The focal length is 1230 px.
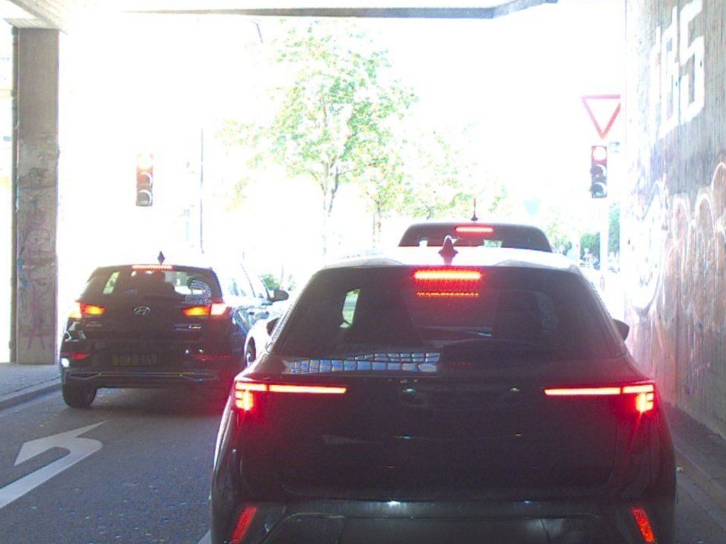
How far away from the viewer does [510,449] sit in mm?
4370

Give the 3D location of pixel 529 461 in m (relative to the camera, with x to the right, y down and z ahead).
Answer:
(0.58, 0.63, 4.26)

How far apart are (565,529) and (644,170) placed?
10.4m

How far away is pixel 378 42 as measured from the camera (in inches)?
2300

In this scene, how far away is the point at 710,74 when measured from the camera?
10.4 meters

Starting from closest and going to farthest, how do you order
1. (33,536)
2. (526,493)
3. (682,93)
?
(526,493), (33,536), (682,93)

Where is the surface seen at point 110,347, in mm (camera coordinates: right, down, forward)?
(-2346, 669, 11867)

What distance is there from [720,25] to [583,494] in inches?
265

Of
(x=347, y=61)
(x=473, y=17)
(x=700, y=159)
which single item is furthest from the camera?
(x=347, y=61)

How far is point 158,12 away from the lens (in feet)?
58.3

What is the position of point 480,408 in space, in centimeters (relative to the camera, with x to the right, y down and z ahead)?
(41, 46, 430)

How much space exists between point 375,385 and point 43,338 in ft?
40.0

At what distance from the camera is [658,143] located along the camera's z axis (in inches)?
511

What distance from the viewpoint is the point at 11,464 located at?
918 centimetres

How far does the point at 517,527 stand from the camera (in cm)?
417

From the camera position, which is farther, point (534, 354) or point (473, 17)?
point (473, 17)

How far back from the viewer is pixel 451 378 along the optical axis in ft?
13.9

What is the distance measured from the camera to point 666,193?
12.5 m

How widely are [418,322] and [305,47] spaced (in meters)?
50.7

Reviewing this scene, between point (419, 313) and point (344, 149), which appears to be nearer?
point (419, 313)

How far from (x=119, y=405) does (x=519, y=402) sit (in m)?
8.40

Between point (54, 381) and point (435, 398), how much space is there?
10.6 m

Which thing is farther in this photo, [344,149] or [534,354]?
[344,149]
